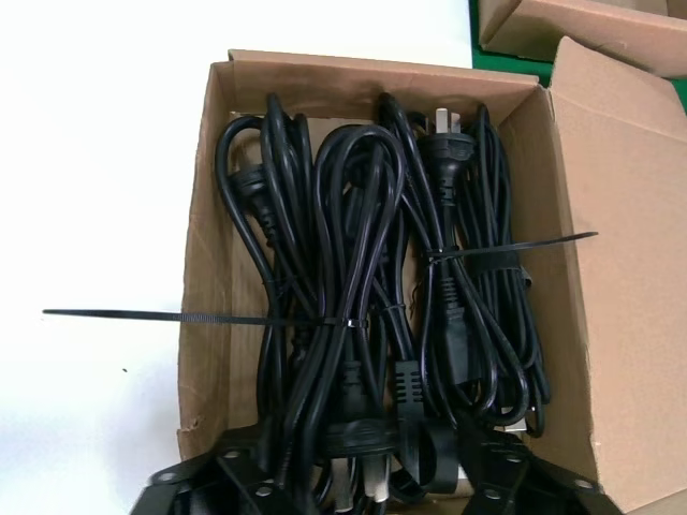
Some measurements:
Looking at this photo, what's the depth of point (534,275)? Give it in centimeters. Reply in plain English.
Measured from the camera, point (534,275) is 24.9 centimeters away.
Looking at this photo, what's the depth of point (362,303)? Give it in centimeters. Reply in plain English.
Measured from the camera, point (362,303) is 20.1 centimeters away.
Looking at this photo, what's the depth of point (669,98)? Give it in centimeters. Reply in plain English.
Measured from the camera, point (669,98) is 31.3 centimeters away.
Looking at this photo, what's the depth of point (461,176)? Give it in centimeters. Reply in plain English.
Measured from the camera, point (461,176) is 24.9 centimeters away.
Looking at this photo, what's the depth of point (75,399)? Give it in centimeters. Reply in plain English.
Measured from the camera, point (75,399) is 22.3 centimeters away.
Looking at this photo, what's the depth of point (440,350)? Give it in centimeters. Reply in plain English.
Measured from the camera, point (440,350) is 23.1 centimeters away.
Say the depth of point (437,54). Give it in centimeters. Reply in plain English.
Relative to the camera, point (437,54) sits at a depth of 29.6 centimeters.
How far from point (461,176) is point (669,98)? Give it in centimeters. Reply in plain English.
In the real scene, point (669,98) and point (461,176) are separated by 20.0 centimeters, point to point.
